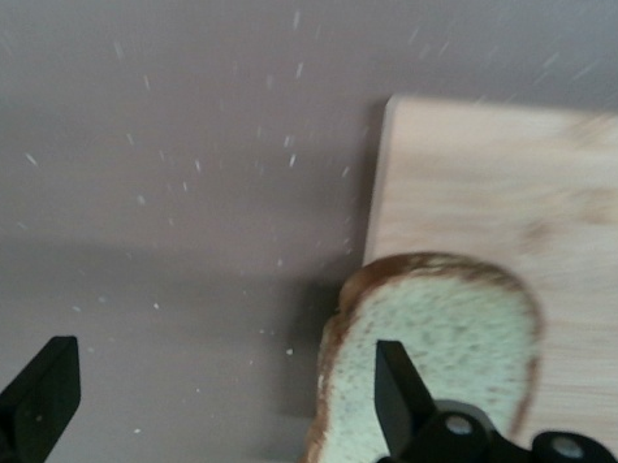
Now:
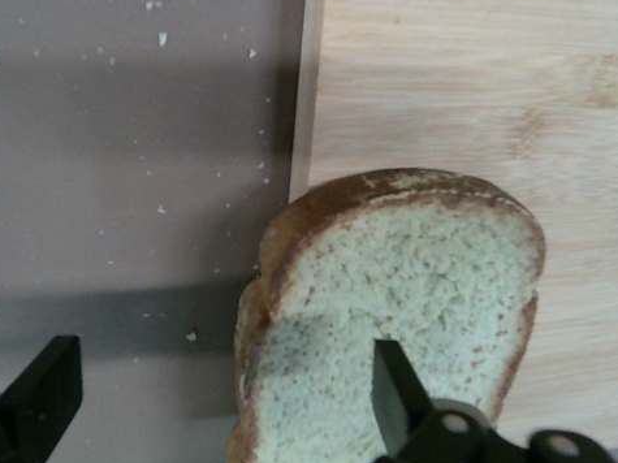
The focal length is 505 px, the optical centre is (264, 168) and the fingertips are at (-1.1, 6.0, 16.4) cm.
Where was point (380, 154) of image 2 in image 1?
[424, 241]
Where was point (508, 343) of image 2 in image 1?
[517, 390]
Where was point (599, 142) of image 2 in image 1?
[595, 248]
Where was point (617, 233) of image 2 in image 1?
out of view
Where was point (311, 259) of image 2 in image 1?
[371, 303]
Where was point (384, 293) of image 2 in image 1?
[420, 334]
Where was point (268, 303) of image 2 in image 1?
[342, 329]
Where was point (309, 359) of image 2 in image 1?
[367, 373]
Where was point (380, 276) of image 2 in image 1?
[417, 322]
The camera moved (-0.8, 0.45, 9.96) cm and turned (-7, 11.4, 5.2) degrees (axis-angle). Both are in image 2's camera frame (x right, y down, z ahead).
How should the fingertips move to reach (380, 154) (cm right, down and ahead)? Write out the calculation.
Same point in image 1: (424, 241)
Lens distortion: small
Corrected for the turn = (424, 241) rotated by (7, -11.4, -5.2) degrees = (321, 167)
Disparity in x = 321 - 380 = -59 px
Pixels from centre = 321 - 264 = 57 px
Depth = (focal length * move right - pixels from centre * move ahead) / disparity = (505 * (-0.8) - 57 * 9.96) / (-59) = (-404 - 567.72) / (-59) = -971.72 / (-59) = 16.5 cm
Right of the camera = (x - centre x) * depth / focal length = (380 - 264) * 16.5 / 505 = 3.8 cm
Down from the camera = (y - centre y) * depth / focal length = (154 - 168) * 16.5 / 505 = -0.5 cm
From the fingertips = (right, down, depth) - fingertips = (3.8, -0.5, 16.5) - (-1.1, 6.0, 16.4) = (4.9, -6.5, 0.1) cm
Would the fingertips close on that exact spot? no
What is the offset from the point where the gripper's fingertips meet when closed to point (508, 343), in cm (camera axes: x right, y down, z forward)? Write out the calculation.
Same point in image 1: (517, 390)
Lens distortion: small
Corrected for the turn = (517, 390) rotated by (7, -11.4, -5.2) degrees = (408, 290)
Disparity in x = 408 - 508 = -100 px
Pixels from centre = 408 - 264 = 144 px
Depth = (focal length * move right - pixels from centre * move ahead) / disparity = (505 * (-0.8) - 144 * 9.96) / (-100) = (-404 - 1434.24) / (-100) = -1838.24 / (-100) = 18.4 cm
Right of the camera = (x - centre x) * depth / focal length = (508 - 264) * 18.4 / 505 = 8.9 cm
Down from the camera = (y - centre y) * depth / focal length = (343 - 168) * 18.4 / 505 = 6.4 cm
From the fingertips = (right, down, depth) - fingertips = (8.9, 6.4, 18.4) - (-1.1, 6.0, 16.4) = (10.0, 0.4, 2.0) cm
Would the fingertips close on that exact spot? no
